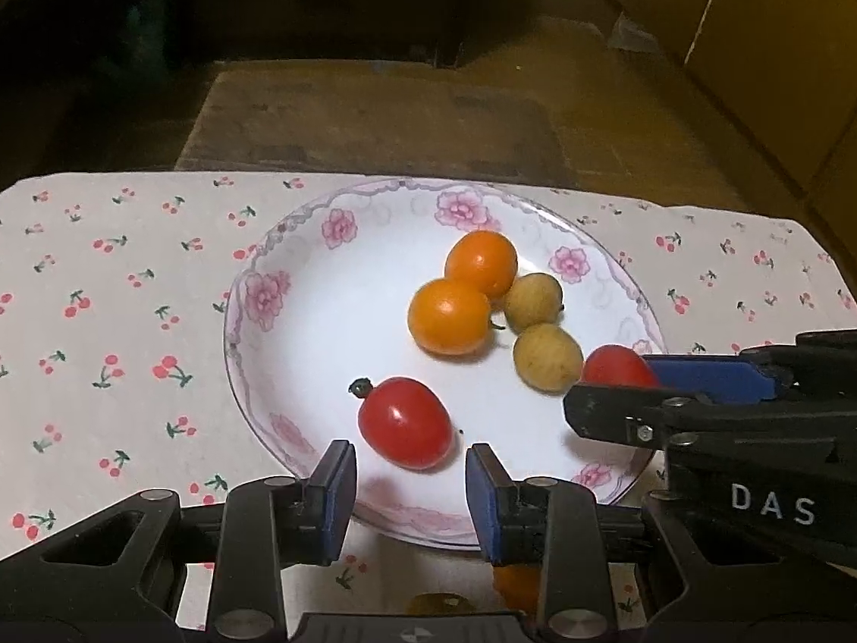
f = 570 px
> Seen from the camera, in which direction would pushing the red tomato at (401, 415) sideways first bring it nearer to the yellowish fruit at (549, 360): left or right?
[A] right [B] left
A
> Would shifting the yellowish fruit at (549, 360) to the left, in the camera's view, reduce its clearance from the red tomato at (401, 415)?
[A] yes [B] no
A
